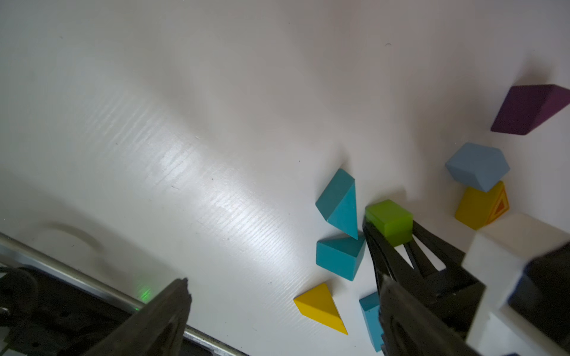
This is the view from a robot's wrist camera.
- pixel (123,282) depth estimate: 0.184 metres.
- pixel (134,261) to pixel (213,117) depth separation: 0.027 metres.
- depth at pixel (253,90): 0.151 metres.
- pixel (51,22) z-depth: 0.119 metres.
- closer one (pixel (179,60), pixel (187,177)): Pixel (179,60).
